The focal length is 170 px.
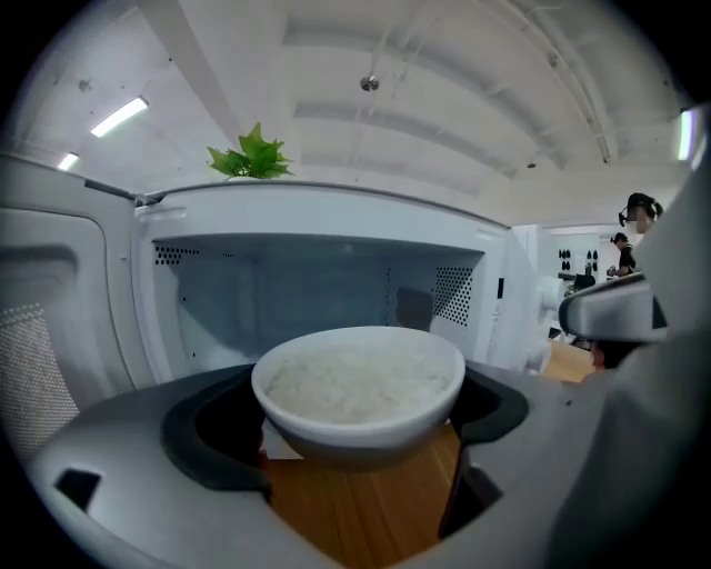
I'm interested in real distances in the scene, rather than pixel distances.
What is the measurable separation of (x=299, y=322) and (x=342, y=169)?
4921 millimetres

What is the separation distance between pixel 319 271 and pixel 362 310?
0.13 metres

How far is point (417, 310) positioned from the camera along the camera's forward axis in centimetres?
25.7

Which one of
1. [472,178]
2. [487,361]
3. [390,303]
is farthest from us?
[472,178]

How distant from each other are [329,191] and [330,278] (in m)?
0.26

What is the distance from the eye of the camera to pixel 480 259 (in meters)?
0.14

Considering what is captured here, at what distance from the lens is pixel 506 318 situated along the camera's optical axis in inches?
5.80

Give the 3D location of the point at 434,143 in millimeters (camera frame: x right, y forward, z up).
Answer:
(1752, 2862, 3075)

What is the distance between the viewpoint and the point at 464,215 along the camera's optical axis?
12.5 centimetres

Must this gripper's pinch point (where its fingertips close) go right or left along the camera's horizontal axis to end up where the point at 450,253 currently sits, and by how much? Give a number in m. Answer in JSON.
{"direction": "right", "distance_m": 0.100}

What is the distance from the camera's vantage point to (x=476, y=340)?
15.1cm

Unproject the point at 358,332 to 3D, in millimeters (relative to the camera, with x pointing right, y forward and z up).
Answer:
(2, 113, -34)

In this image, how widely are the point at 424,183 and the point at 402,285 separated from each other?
5.58 metres

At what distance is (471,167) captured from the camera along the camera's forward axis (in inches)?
132.20

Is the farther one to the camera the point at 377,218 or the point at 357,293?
the point at 357,293

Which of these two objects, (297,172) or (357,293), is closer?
(357,293)

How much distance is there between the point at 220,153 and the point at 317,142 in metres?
4.26

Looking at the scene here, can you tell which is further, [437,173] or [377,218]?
[437,173]

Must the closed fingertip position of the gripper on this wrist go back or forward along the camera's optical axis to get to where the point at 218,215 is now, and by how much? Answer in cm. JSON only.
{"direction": "back", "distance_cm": 2.5}

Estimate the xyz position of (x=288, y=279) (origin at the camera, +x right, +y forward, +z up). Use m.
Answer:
(-0.137, 0.334, 0.009)

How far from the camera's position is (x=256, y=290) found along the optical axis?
313 mm

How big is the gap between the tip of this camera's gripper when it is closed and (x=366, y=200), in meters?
0.11

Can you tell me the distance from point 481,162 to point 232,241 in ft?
17.51

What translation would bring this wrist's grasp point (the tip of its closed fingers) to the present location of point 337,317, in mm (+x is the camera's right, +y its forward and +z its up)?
(-47, 257, -21)

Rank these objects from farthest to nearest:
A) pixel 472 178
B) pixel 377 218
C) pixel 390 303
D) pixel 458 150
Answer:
pixel 472 178, pixel 458 150, pixel 390 303, pixel 377 218

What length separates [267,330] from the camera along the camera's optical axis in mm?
326

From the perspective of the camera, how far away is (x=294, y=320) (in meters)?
0.34
